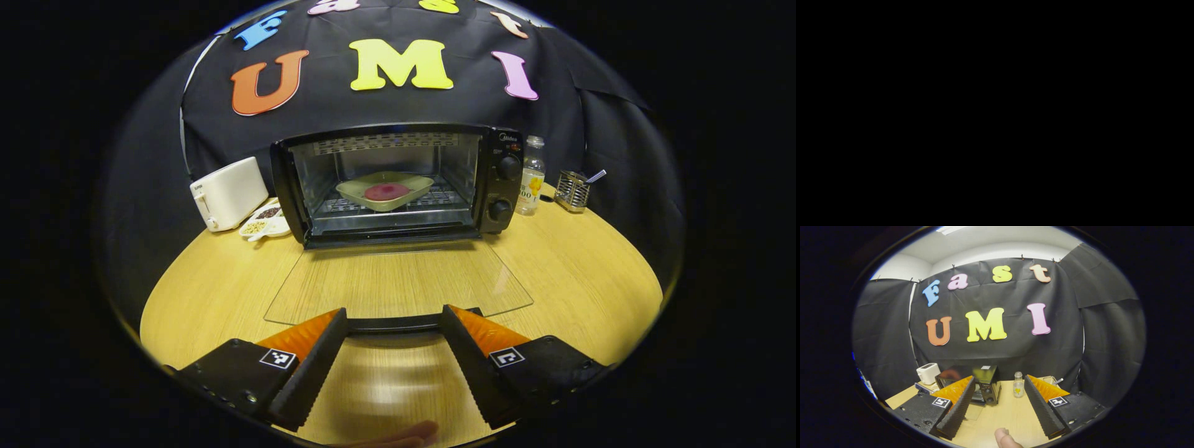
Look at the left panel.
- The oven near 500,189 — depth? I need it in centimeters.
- The depth is 24.3 cm.
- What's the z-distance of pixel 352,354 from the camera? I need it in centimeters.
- Its depth is about 15.2 cm.
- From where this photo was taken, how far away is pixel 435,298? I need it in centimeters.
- It's 21.2 cm away.
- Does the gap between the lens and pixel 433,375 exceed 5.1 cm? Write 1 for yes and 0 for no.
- 1
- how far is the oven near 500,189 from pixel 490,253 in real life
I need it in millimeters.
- That's roughly 108 mm.
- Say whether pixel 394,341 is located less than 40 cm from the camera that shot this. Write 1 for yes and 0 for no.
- 1
